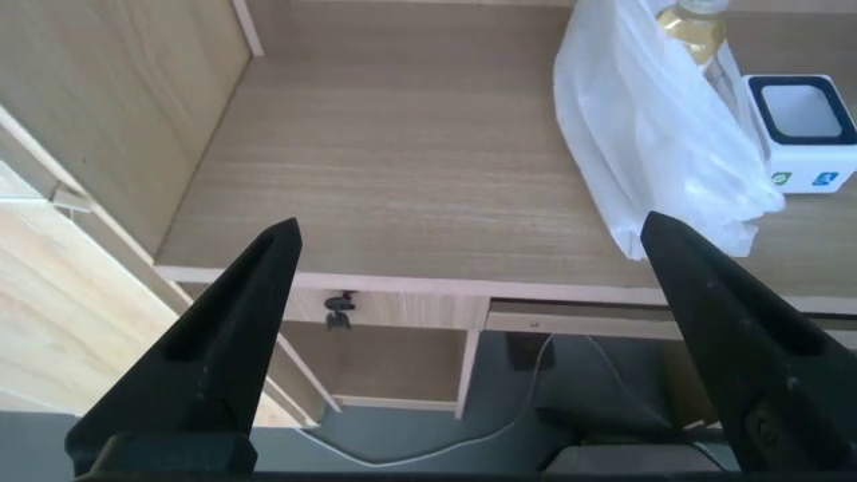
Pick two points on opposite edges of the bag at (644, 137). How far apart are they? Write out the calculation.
Real size ≈ 12.8 cm
Opposite edges: (579, 168), (722, 100)
Size in pixels = √((722 − 579)² + (168 − 100)²) = 158 px
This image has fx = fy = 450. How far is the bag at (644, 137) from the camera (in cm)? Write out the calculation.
Depth = focal length × real size / size in pixels = 450 × 12.8 / 158 = 36.5 cm
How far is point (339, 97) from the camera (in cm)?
51.4
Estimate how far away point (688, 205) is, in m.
0.323
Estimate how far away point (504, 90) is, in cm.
52.3
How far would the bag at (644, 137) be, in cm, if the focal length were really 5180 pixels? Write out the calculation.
Depth = focal length × real size / size in pixels = 5180 × 12.8 / 158 = 419.6 cm
